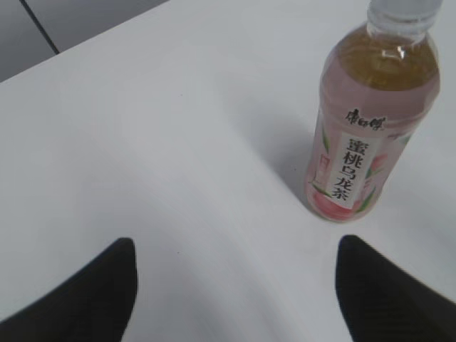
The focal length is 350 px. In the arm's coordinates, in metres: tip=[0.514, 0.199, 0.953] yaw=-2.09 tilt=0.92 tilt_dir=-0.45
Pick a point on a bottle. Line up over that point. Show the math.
Bottle: pixel (370, 136)
Spot straight below the gripper: (251, 325)
Gap right in the picture ≈ 0.073 m
Gap up in the picture ≈ 0.083 m
Picture right, in the arm's axes = (cos(yaw), sin(yaw)) = (cos(-2.09), sin(-2.09)) = (-0.496, -0.868)
Picture up, in the arm's axes = (-sin(yaw), cos(yaw)) = (0.868, -0.496)
Move = gap right · picture right + gap up · picture up = 0.073 · (-0.496, -0.868) + 0.083 · (0.868, -0.496) = (0.036, -0.105) m
New position = tip + move = (0.514, 0.199) + (0.036, -0.105) = (0.550, 0.094) m
Length of the move = √(0.036² + (-0.105)²) = 0.111 m
Lined up before the move (within 0.02 m)? 0.111 ≥ 0.02, so no
